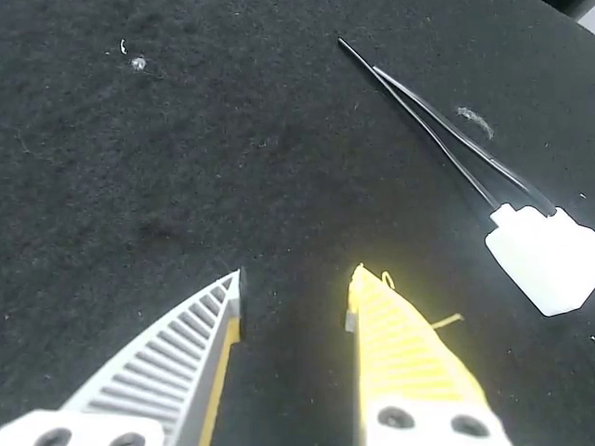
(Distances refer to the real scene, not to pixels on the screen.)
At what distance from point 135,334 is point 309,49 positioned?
0.17 meters

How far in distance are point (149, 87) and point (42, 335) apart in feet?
0.38

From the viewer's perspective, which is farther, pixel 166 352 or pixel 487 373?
pixel 487 373

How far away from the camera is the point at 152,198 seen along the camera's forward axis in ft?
0.59

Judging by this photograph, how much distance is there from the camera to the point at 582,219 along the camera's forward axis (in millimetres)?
250

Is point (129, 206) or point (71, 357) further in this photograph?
point (129, 206)

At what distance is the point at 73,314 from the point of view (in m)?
0.15

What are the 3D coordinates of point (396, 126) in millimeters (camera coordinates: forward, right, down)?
(236, 54, -53)

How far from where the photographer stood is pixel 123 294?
0.533ft

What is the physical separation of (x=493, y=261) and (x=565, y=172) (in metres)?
0.09

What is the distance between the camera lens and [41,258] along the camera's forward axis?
15.9 centimetres

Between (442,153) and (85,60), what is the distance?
184 mm

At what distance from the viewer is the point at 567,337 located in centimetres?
21.6

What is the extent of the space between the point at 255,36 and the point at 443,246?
0.15 metres

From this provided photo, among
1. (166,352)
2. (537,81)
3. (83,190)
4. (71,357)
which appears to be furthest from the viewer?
(537,81)

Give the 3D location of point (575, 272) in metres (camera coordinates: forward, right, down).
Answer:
(0.204, 0.128, 0.023)

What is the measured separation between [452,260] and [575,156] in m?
0.12

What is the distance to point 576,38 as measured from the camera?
325 mm

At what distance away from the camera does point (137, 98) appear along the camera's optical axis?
7.70 inches

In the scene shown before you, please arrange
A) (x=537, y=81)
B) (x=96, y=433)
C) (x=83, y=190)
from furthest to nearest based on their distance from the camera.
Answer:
(x=537, y=81)
(x=83, y=190)
(x=96, y=433)

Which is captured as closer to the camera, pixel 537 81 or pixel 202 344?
pixel 202 344

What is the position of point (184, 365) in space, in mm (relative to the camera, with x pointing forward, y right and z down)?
(91, -24, 30)

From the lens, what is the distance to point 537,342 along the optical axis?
0.686ft
